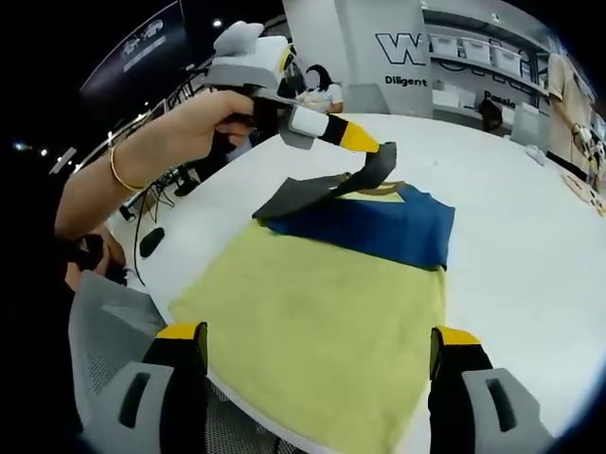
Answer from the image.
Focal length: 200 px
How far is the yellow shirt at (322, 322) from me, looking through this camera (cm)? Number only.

21.1

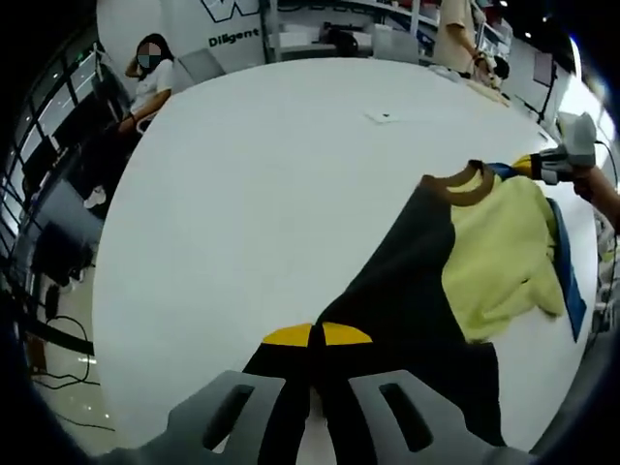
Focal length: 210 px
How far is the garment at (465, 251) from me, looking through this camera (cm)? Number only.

13.3

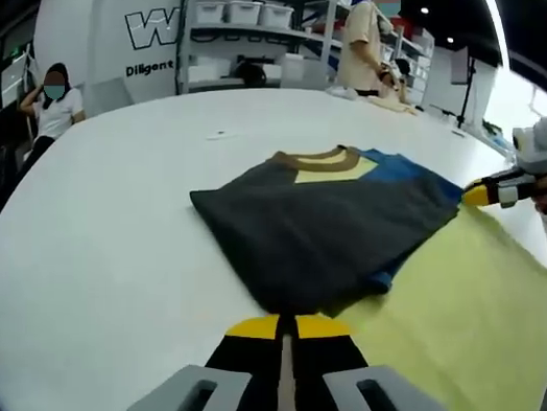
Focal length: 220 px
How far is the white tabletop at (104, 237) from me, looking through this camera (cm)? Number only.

15.9

